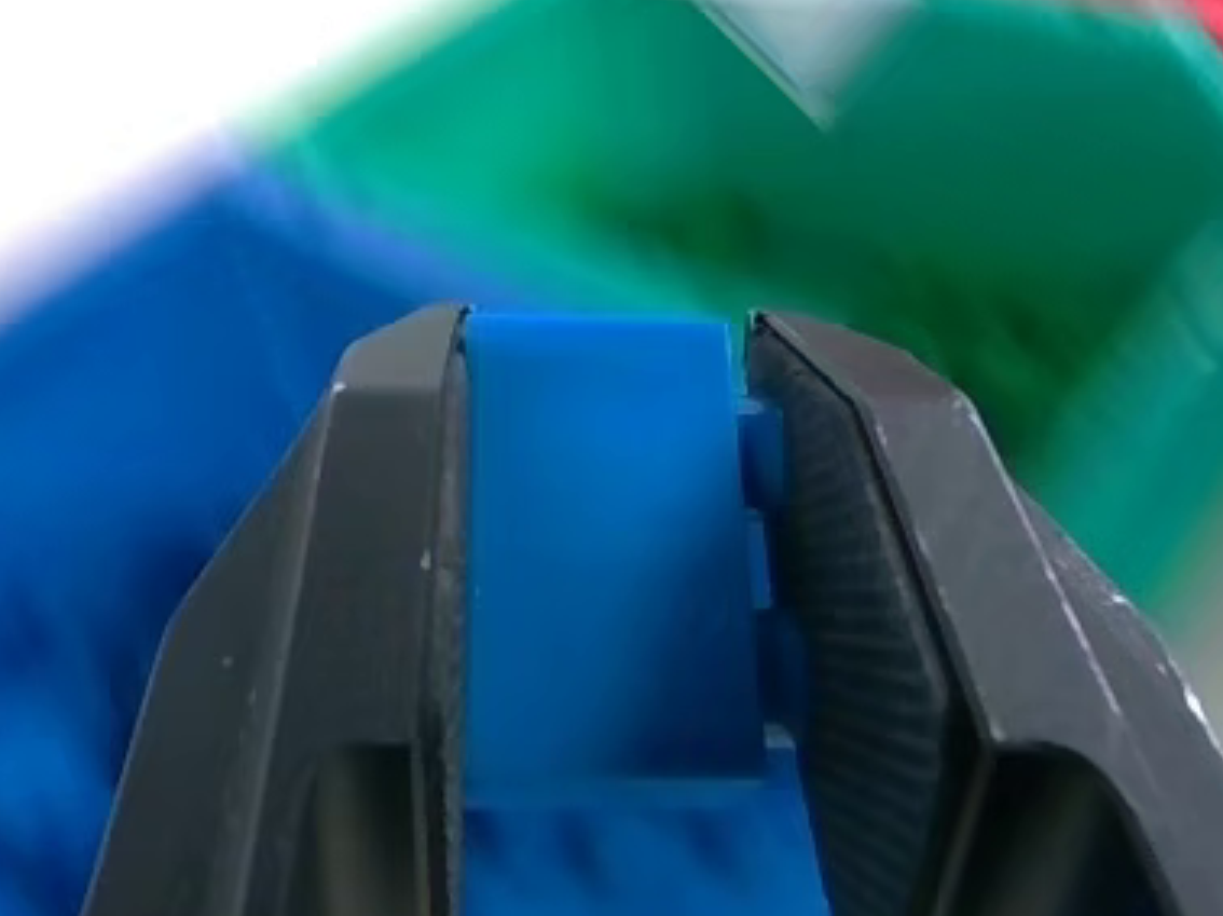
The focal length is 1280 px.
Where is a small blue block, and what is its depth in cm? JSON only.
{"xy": [600, 529], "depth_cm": 8.2}
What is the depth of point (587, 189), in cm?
30.7
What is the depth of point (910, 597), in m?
0.06
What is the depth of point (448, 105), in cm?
28.8
